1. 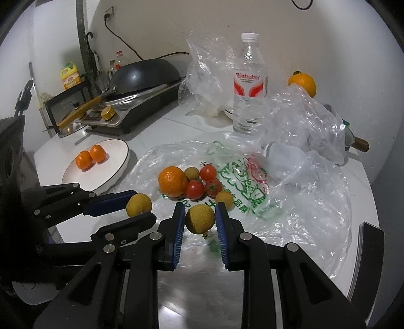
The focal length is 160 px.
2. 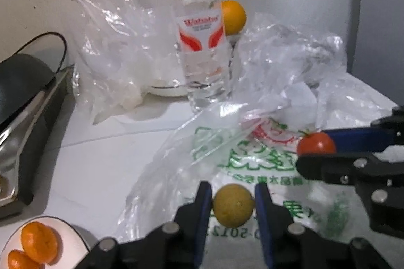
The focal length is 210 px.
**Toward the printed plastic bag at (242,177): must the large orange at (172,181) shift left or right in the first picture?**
right

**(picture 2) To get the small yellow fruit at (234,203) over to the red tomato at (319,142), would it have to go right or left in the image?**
right

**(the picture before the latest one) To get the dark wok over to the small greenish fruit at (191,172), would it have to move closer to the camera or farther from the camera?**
closer

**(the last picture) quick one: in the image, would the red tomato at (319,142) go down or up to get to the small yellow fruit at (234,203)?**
down

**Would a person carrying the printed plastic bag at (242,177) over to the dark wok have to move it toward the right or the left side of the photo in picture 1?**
left

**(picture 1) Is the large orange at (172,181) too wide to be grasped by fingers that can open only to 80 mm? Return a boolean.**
False

